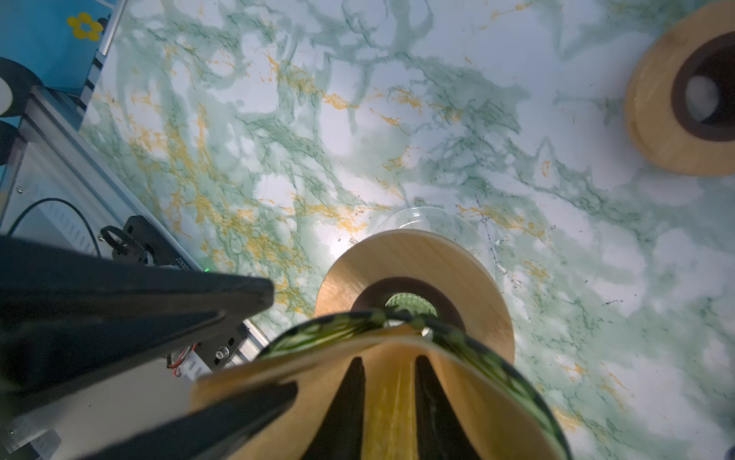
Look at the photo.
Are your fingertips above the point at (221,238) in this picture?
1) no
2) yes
1) no
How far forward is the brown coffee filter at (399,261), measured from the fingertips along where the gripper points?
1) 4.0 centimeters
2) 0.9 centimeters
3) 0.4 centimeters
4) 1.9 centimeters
1) 4.0 centimeters
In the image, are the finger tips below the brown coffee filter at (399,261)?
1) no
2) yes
2) yes
